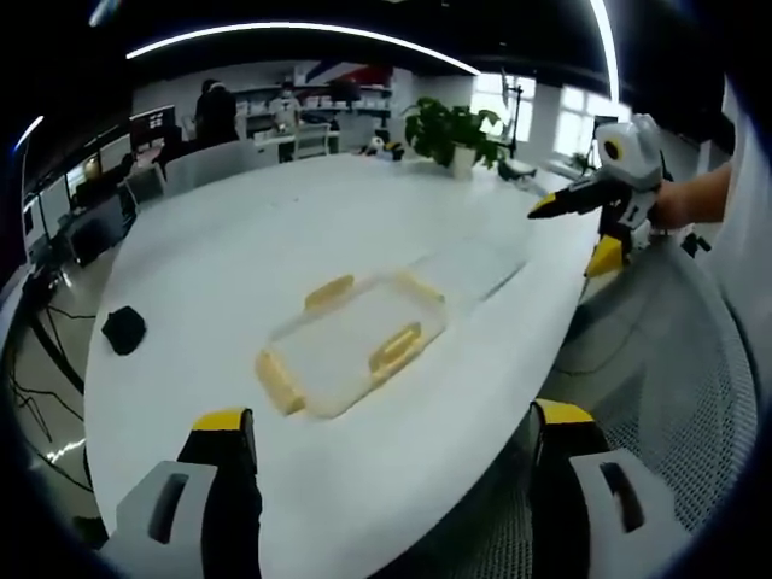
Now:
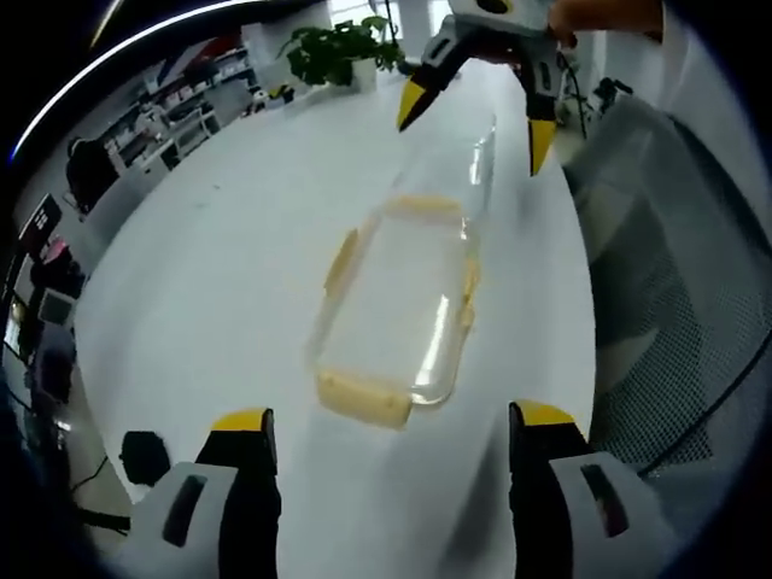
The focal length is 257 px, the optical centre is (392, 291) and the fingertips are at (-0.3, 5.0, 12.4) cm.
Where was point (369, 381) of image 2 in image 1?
[287, 371]
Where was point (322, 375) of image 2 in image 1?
[266, 350]
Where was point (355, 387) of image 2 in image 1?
[277, 368]
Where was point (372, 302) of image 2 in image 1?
[331, 329]
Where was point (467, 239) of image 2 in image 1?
[434, 324]
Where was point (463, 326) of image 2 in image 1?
[376, 377]
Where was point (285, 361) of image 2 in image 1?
[254, 331]
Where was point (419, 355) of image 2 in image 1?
[333, 379]
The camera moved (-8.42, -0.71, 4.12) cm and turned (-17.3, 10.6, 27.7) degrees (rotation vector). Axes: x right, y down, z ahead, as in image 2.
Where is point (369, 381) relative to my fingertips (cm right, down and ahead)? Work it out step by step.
Match in image 1: (287, 371)
Lens distortion: small
Corrected for the turn = (287, 371) rotated by (17.3, -10.6, -27.7) degrees = (272, 347)
Disparity in x = 272 − 369 = -97 px
Pixels from centre = 272 − 392 = -120 px
Depth = (focal length × move right − pixels from centre × move ahead) / disparity = (257 × (-8.42) − (-120) × 4.12) / (-97) = (-2163.94 − (-494.4)) / (-97) = -1669.54 / (-97) = 17.2 cm
Right of the camera ≈ -1.6 cm
Down from the camera ≈ 6.3 cm
From the fingertips = (right, down, depth) − fingertips = (-1.6, 6.3, 17.2) − (-0.3, 5.0, 12.4) = (-1.3, 1.3, 4.8) cm
Would closing now pinch that exact spot? no
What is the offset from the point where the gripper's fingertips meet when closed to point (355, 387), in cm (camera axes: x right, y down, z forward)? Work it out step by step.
Match in image 1: (277, 368)
Lens distortion: small
Corrected for the turn = (277, 368) rotated by (17.3, -10.6, -27.7) degrees = (261, 350)
Disparity in x = 261 − 355 = -94 px
Pixels from centre = 261 − 392 = -131 px
Depth = (focal length × move right − pixels from centre × move ahead) / disparity = (257 × (-8.42) − (-131) × 4.12) / (-94) = (-2163.94 − (-539.72)) / (-94) = -1624.22 / (-94) = 17.3 cm
Right of the camera ≈ -2.7 cm
Down from the camera ≈ 6.9 cm
From the fingertips = (right, down, depth) − fingertips = (-2.7, 6.9, 17.3) − (-0.3, 5.0, 12.4) = (-2.4, 1.9, 4.9) cm
Would closing now pinch that exact spot? no
